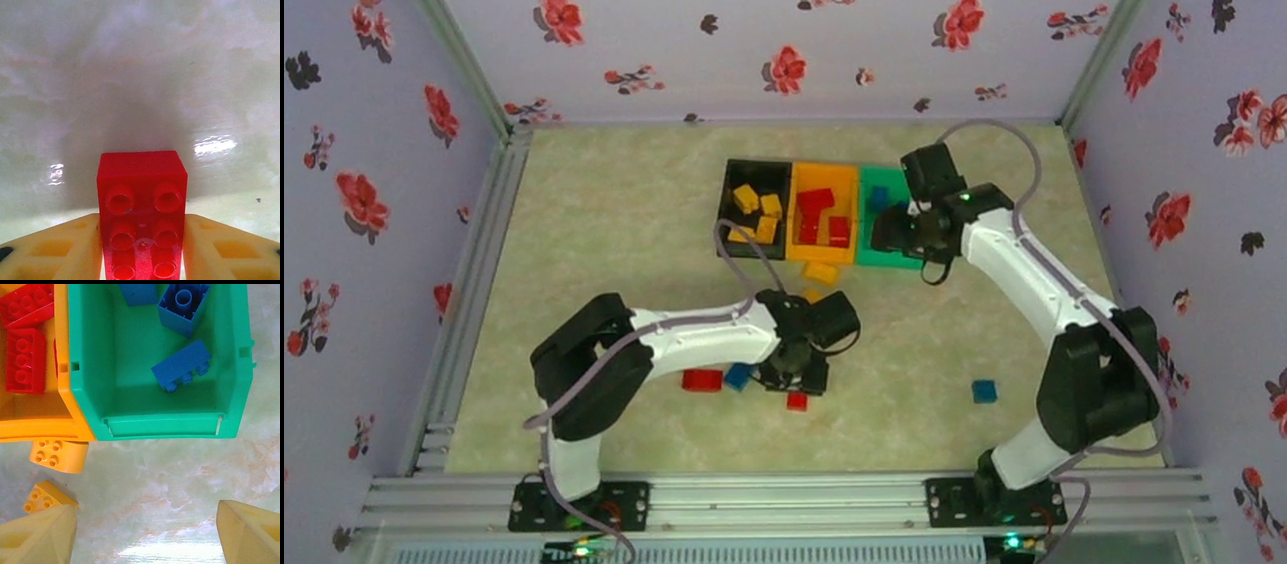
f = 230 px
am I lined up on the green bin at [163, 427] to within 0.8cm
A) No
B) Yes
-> A
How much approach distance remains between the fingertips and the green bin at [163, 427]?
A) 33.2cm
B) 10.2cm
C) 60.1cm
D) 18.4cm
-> B
